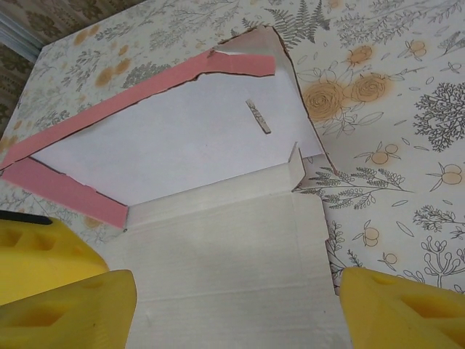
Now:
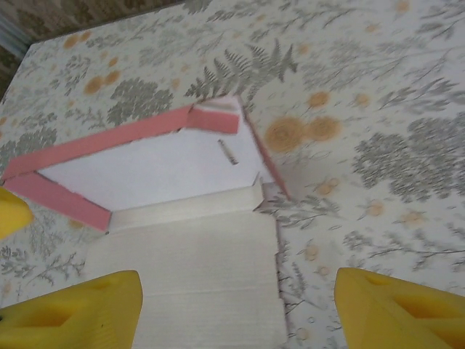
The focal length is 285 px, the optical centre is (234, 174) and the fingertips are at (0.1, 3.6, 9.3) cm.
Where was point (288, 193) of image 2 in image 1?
[333, 166]
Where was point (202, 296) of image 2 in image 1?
[238, 297]
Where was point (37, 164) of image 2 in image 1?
[32, 149]
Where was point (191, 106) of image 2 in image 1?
[211, 50]
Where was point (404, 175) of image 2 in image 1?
out of view
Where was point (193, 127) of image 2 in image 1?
[215, 72]
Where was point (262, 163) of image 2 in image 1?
[303, 124]
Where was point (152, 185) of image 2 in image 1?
[170, 170]
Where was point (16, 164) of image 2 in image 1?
[13, 152]
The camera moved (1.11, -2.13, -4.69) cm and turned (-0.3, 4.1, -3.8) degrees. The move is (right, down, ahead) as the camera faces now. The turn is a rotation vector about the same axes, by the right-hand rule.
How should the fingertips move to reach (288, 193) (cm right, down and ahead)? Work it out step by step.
Same point in image 1: (333, 166)
Lens distortion: small
Without the rotation = (333, 166) rotated by (0.3, -4.1, 3.8) degrees = (311, 170)
Parallax in x = 311 - 288 = 23 px
Pixels from centre = 311 - 234 = 77 px
Depth = (focal length × move right - pixels from centre × move ahead) / parallax = (285 × 1.11 - 77 × (-4.69)) / 23 = (316.35 - (-361.13)) / 23 = 677.48 / 23 = 29.5 cm
Right of the camera = (x - centre x) × depth / focal length = (288 - 234) × 29.5 / 285 = 5.6 cm
Down from the camera = (y - centre y) × depth / focal length = (193 - 174) × 29.5 / 285 = 2.0 cm
Offset = (right, down, depth) - fingertips = (5.6, 2.0, 29.5) - (0.1, 3.6, 9.3) = (5.5, -1.6, 20.2) cm
Would the fingertips close on that exact spot? no
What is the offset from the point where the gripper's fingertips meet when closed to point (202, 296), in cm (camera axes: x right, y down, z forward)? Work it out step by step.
Same point in image 1: (238, 297)
Lens distortion: small
Without the rotation = (238, 297) rotated by (0.3, -4.1, 3.8) degrees = (209, 295)
Parallax in x = 209 - 202 = 7 px, too small to triangulate
Depth ≈ 27.9 cm
Right of the camera = (x - centre x) × depth / focal length = (202 - 234) × 27.9 / 285 = -3.1 cm
Down from the camera = (y - centre y) × depth / focal length = (296 - 174) × 27.9 / 285 = 11.9 cm
Offset = (right, down, depth) - fingertips = (-3.1, 11.9, 27.9) - (0.1, 3.6, 9.3) = (-3.2, 8.3, 18.6) cm
Would the fingertips close on that exact spot? no
